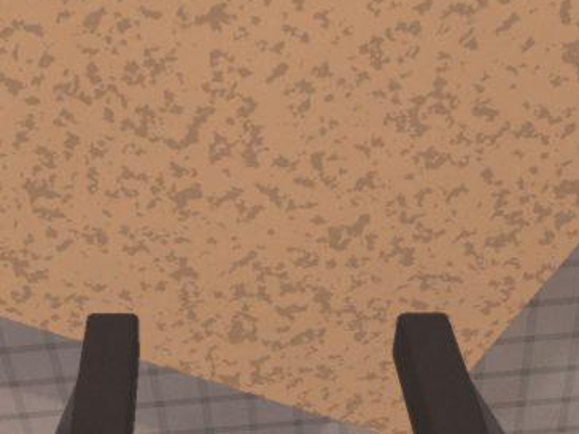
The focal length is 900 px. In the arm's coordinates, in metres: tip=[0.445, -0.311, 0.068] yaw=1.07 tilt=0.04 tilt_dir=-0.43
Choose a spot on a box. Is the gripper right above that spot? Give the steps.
Box: pixel (225, 91)
Where the gripper would land: (238, 43)
Offset right in the image ≈ -0.003 m
Offset up in the image ≈ -0.012 m
Image right, in the arm's axes = (cos(yaw), sin(yaw)) = (cos(1.07), sin(1.07)) = (0.480, 0.877)
Image up, in the arm's axes = (-sin(yaw), cos(yaw)) = (-0.877, 0.480)
Move = offset right × image right + offset up × image up = -0.003 × (0.480, 0.877) + (-0.012) × (-0.877, 0.480) = (0.009, -0.008) m
Goal = tip + move = (0.445, -0.311) + (0.009, -0.008) = (0.454, -0.319) m
Distance to move = √(0.009² + (-0.008)²) = 0.012 m
Lined up (within 0.02 m)? 0.012 < 0.02, so yes
